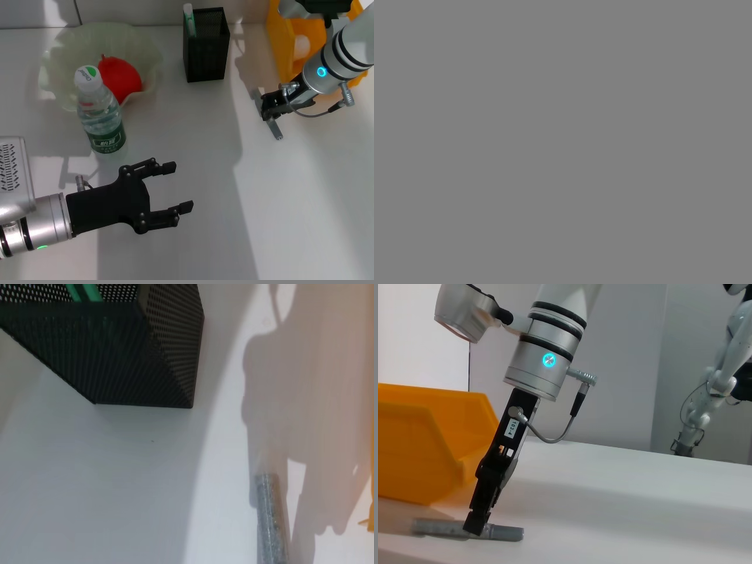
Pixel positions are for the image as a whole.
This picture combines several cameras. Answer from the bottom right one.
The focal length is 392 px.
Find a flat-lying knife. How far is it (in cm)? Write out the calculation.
Location: (504, 533)
Edge pixels: (411, 526), (523, 533)
Apparent size = √((523 - 411)² + (533 - 526)²) = 112 px
Actual size ≈ 11.3 cm
Depth = focal length × actual size / apparent size = 392 × 11.3 / 112 = 39.6 cm
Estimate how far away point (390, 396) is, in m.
0.59
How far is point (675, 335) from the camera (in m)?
2.18
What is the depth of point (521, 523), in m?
0.43
